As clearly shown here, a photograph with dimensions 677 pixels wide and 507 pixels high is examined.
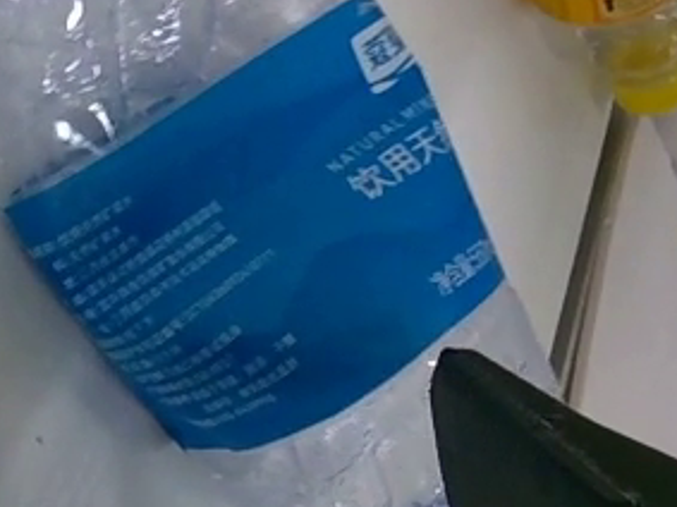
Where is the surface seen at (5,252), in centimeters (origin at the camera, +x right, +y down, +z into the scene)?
(-5.9, 0.0, 16.0)

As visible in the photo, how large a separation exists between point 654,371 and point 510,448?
0.987ft

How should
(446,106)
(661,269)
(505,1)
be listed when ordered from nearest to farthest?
(446,106)
(505,1)
(661,269)

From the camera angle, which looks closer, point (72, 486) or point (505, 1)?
point (72, 486)

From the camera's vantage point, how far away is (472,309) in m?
0.174

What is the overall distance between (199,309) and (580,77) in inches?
9.99

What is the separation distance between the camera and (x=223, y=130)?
16.8 centimetres

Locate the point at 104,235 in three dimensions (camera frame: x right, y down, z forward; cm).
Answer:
(-4.0, -0.3, 15.5)

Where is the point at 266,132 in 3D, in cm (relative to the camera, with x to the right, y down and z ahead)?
(-1.3, -2.2, 17.1)

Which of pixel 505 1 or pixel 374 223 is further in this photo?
pixel 505 1

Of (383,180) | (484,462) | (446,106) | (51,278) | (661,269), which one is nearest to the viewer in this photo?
(484,462)

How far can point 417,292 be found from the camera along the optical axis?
0.554 feet

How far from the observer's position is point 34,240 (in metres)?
0.152

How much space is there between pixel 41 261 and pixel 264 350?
0.041 meters

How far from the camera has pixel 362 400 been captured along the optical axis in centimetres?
16.5

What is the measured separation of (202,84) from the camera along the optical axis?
17.1cm

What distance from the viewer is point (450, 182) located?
183 millimetres

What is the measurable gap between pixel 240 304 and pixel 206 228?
15 mm

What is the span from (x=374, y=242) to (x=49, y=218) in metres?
0.057

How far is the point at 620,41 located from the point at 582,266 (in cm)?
8.1

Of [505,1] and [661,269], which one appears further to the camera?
[661,269]

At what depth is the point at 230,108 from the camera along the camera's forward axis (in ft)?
0.555

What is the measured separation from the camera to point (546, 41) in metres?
0.350
